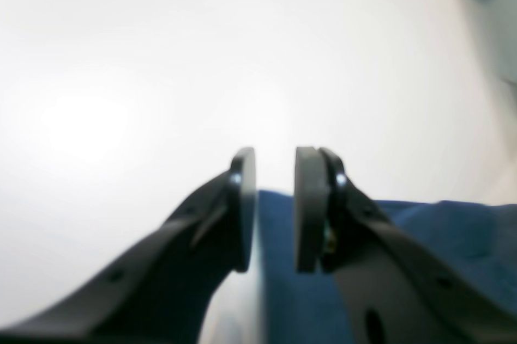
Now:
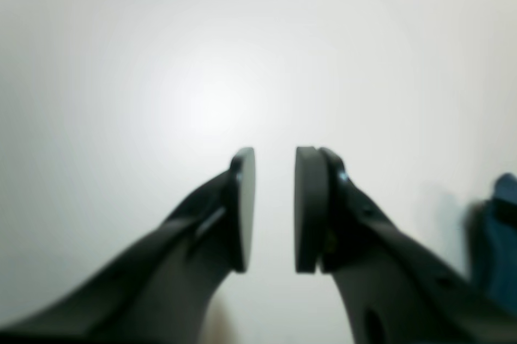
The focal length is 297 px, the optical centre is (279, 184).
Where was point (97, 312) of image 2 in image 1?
on the gripper
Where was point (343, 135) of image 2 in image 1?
[69, 139]
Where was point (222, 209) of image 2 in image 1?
on the gripper
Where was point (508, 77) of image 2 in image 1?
[321, 4]
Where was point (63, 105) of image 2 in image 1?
out of view
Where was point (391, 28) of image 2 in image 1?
out of view
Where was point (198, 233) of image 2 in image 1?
on the gripper
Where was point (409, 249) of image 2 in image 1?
on the gripper
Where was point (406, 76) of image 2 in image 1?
[174, 26]
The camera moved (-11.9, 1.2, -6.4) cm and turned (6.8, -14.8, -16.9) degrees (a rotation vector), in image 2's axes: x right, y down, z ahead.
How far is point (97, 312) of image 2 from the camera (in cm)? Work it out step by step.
Same point in image 1: it moves with the camera, so can't triangulate
Depth by eye ~ 5.0 cm
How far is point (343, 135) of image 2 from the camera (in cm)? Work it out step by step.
Same point in image 1: (69, 139)
Lens distortion: small
With the camera's turn undone = (69, 139) rotated by (-6.8, 14.8, 16.9) degrees = (183, 137)
Disparity in x = 183 - 343 = -160 px
Pixels from centre = 183 - 279 = -96 px
Depth = (focal length * move right - pixels from centre * move ahead) / disparity = (297 * (-11.9) - (-96) * (-6.4)) / (-160) = (-3534.3 - 614.4) / (-160) = -4148.7 / (-160) = 25.9 cm
